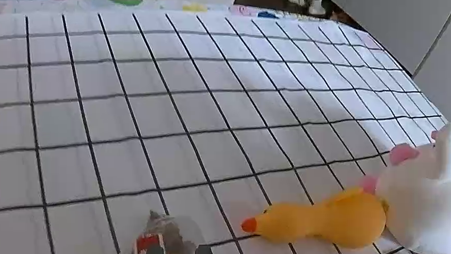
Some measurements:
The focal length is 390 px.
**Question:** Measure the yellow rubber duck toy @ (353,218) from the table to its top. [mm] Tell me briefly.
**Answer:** As it sits, the yellow rubber duck toy @ (353,218) is 36 mm tall.

